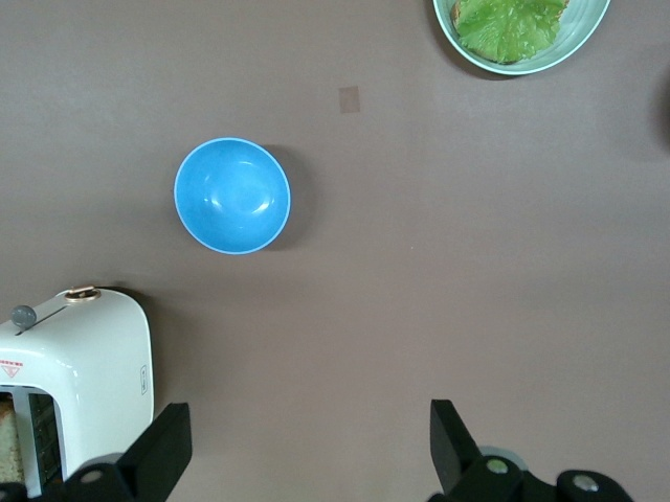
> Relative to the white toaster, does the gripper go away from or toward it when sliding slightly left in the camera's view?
toward
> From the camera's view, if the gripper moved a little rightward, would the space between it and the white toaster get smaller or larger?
larger
